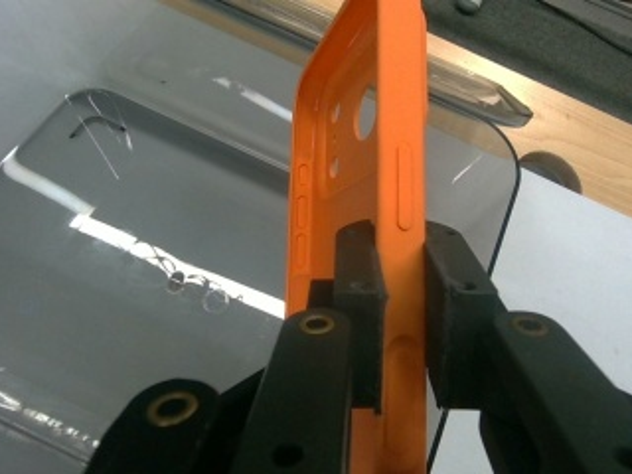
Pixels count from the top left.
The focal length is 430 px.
Question: the depth at pixel x=605, y=236?
1: 25.0 cm
2: 206.5 cm
3: 50.5 cm
4: 102.1 cm
Answer: 1

Question: Could you check if pixel x=78, y=50 is closer to the camera than 40 cm?
1: Yes
2: No
Answer: 1

Question: At what distance from the camera does pixel x=390, y=291 appear?
1: 4.3 cm
2: 18.3 cm
3: 8.9 cm
4: 37.5 cm
Answer: 3

Question: Give the depth of pixel x=174, y=38 relative to the camera.
1: 13.4 cm
2: 27.8 cm
Answer: 2

